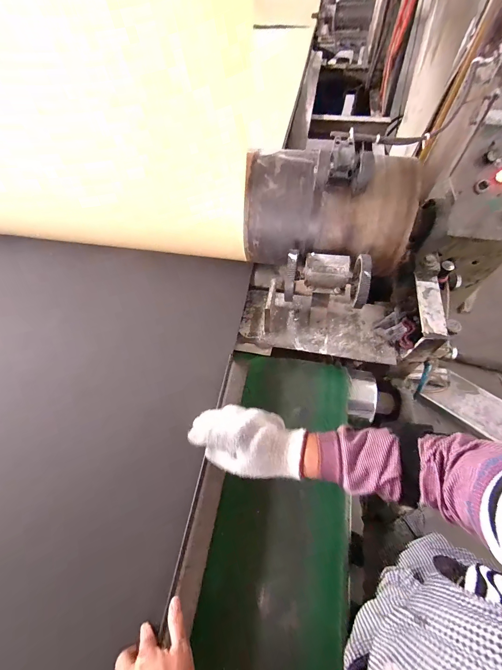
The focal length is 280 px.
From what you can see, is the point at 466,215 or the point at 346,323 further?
the point at 466,215

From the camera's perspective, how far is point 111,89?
0.975m

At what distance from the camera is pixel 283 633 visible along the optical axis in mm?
404

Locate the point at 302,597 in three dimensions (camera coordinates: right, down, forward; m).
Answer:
(0.078, 0.399, 0.425)

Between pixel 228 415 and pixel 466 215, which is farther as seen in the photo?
pixel 466 215

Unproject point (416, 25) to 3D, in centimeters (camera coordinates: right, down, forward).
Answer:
(74.5, -139.6, 126.3)

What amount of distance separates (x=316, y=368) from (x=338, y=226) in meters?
0.291

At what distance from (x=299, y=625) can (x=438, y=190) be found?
0.879 meters

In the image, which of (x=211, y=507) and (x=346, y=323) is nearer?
(x=211, y=507)

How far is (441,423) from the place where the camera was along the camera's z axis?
120.2cm

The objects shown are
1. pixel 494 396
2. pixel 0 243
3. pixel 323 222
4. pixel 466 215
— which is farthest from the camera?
pixel 494 396

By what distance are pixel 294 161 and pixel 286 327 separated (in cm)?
34.4

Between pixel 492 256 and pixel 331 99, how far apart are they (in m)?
1.342

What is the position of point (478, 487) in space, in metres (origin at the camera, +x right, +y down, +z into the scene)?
(0.206, 0.138, 0.253)

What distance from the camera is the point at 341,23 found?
1.561m

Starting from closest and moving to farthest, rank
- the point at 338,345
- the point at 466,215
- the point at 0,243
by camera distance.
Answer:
1. the point at 338,345
2. the point at 466,215
3. the point at 0,243

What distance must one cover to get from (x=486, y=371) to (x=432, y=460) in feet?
4.323

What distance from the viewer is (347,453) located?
1.130 feet

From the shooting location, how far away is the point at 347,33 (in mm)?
1576

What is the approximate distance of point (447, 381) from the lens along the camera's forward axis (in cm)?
124.2

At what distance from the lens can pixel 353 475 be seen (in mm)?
341

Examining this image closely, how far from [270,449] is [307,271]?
343 millimetres

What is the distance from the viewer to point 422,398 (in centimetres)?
122.3
